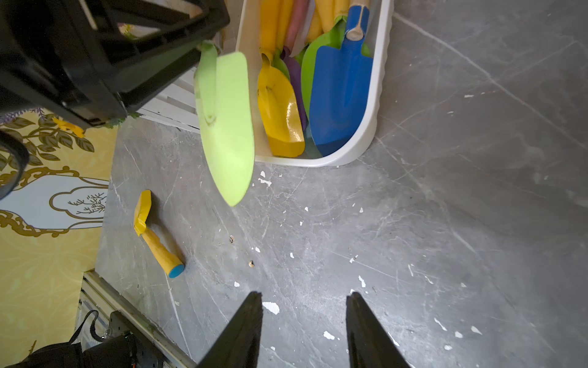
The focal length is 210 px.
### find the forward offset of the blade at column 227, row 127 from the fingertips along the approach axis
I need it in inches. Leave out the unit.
3.0

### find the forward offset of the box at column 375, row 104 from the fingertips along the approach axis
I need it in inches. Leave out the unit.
4.0

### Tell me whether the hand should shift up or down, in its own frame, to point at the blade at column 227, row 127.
up

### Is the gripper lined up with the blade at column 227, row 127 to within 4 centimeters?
nope

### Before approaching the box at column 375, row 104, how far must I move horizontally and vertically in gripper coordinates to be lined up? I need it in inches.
2.2 to the right / 2.7 up

